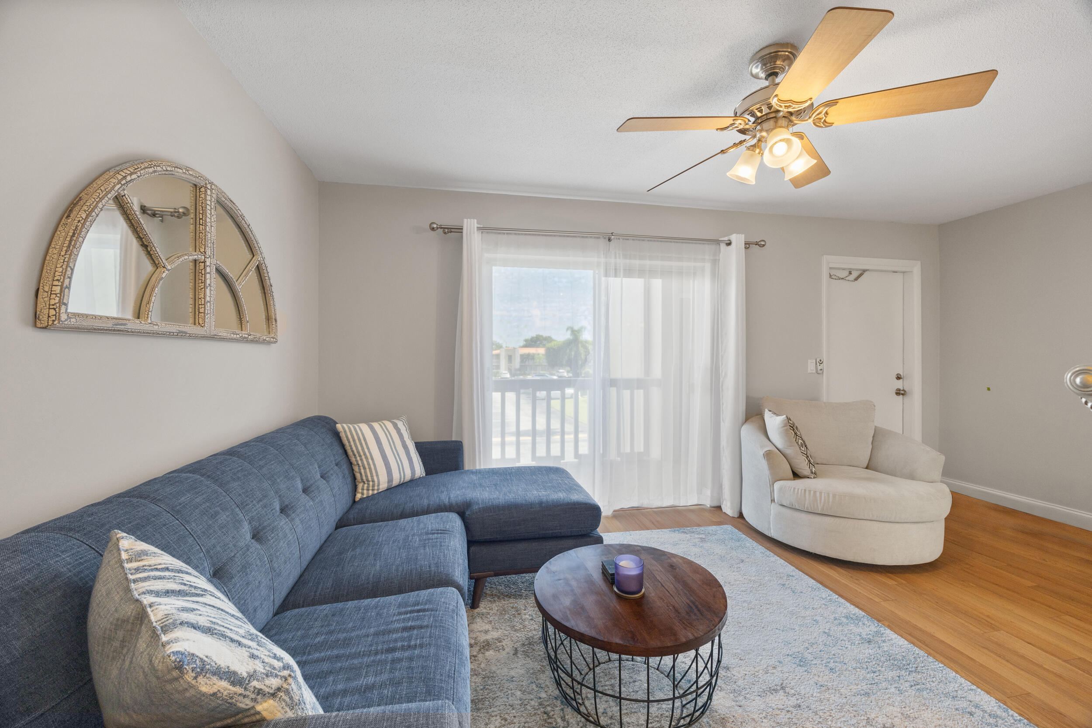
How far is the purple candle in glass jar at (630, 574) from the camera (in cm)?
154.5
